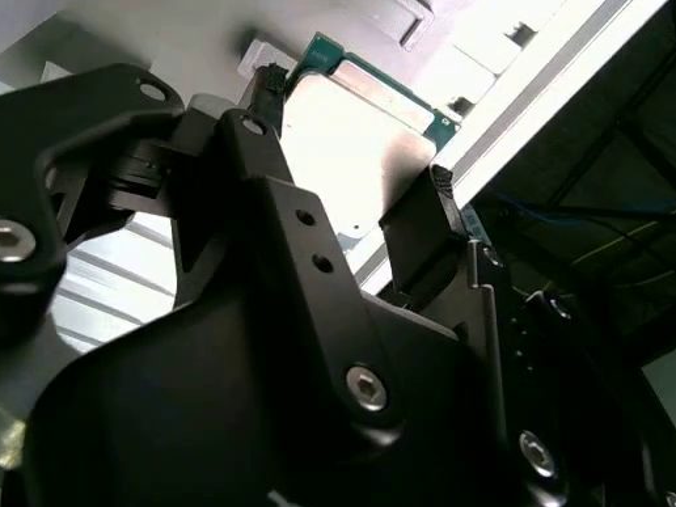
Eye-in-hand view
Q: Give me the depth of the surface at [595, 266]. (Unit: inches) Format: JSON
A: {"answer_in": 55.3}
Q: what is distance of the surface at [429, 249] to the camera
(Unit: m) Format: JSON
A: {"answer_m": 0.146}
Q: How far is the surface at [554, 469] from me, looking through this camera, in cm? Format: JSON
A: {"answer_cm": 7.9}
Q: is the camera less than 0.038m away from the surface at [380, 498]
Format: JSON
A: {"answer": false}
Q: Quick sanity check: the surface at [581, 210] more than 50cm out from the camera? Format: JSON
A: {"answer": true}
